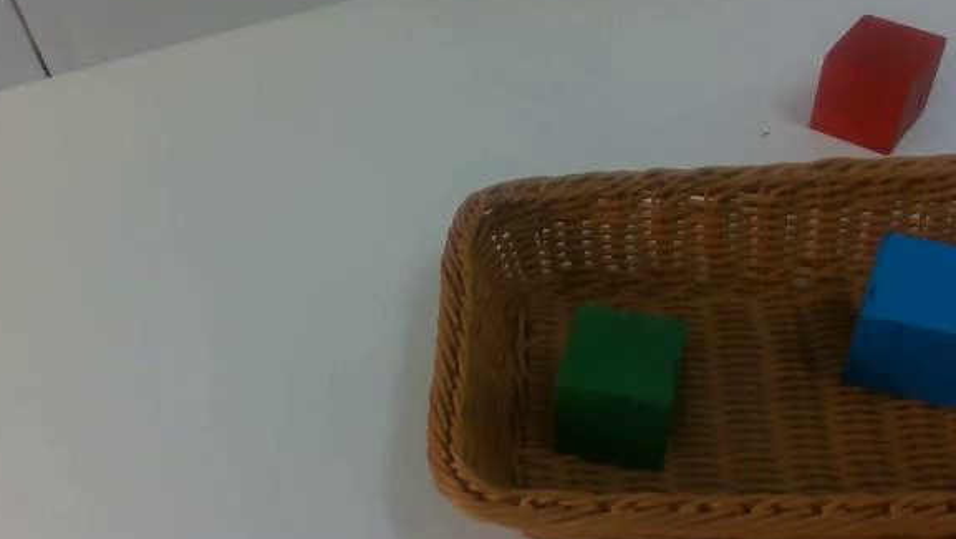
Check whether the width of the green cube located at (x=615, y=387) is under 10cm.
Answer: yes
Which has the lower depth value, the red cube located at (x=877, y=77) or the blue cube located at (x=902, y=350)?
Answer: the blue cube
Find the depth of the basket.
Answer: 44.9cm
